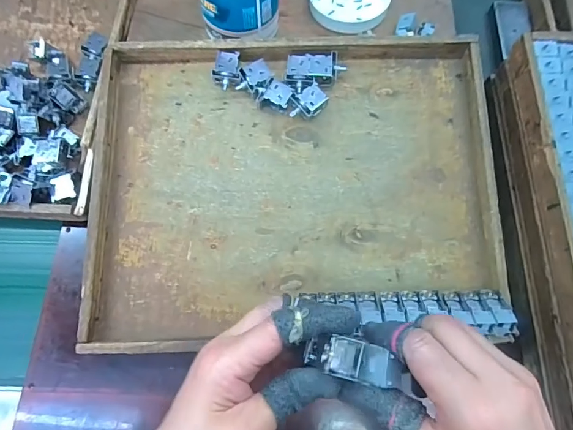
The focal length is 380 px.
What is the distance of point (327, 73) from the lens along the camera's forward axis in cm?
49.0

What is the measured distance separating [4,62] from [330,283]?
567mm

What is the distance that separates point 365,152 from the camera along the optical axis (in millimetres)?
497

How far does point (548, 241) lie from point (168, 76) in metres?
0.510

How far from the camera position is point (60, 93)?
0.508 meters

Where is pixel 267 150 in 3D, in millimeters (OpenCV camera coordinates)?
(-26, -85, 498)

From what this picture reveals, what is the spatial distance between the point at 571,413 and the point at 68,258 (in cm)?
59.5

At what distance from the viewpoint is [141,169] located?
0.491 m

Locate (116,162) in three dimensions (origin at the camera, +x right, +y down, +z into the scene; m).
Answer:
(-0.223, -0.068, 0.492)

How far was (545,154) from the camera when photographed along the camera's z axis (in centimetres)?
42.0

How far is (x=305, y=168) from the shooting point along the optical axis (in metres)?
0.495

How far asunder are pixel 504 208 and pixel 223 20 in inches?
17.47

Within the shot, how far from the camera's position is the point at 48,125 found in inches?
20.76

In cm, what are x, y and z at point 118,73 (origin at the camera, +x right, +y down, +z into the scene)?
(-22.7, -19.1, 50.8)

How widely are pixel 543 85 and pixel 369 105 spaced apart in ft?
0.655

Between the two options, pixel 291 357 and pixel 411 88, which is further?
pixel 411 88

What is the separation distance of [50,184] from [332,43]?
0.411m

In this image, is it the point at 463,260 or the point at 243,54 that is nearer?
the point at 463,260

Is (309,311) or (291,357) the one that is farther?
(291,357)

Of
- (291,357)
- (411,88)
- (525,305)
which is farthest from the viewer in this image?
(411,88)

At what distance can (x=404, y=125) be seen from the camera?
1.654 feet

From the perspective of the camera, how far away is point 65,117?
0.520 metres

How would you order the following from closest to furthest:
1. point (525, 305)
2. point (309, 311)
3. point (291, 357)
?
point (309, 311), point (291, 357), point (525, 305)
